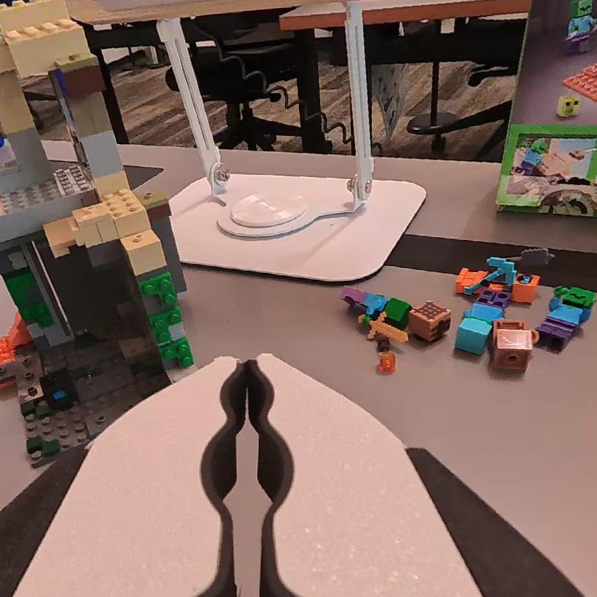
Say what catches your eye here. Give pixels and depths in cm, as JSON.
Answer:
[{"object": "white stand", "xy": [301, 234], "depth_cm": 43.4}, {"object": "lego build", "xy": [79, 240], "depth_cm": 25.1}]

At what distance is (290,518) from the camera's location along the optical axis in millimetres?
77

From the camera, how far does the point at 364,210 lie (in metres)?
0.46

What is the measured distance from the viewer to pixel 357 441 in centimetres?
9.6

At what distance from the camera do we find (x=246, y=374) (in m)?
0.12

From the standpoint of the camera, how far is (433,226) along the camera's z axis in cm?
43.2

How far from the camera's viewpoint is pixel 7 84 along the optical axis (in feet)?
0.93

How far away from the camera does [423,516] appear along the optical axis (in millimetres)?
79
